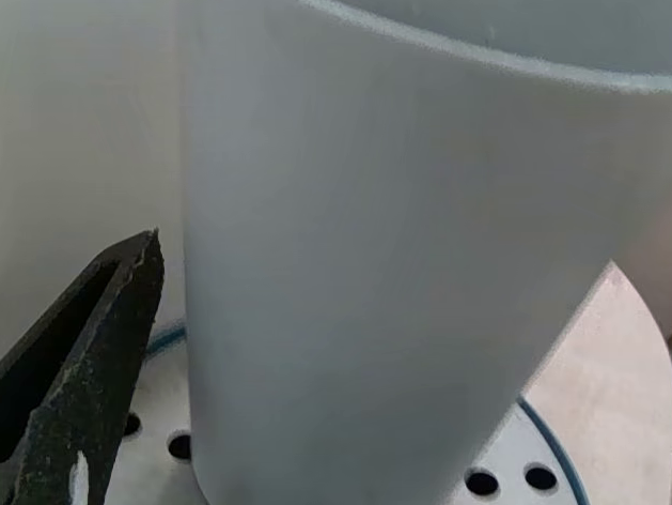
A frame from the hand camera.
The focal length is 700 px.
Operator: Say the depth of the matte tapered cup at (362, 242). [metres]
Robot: 0.083 metres
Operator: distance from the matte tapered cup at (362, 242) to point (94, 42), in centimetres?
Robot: 6.2 centimetres
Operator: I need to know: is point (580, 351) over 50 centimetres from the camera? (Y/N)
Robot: N
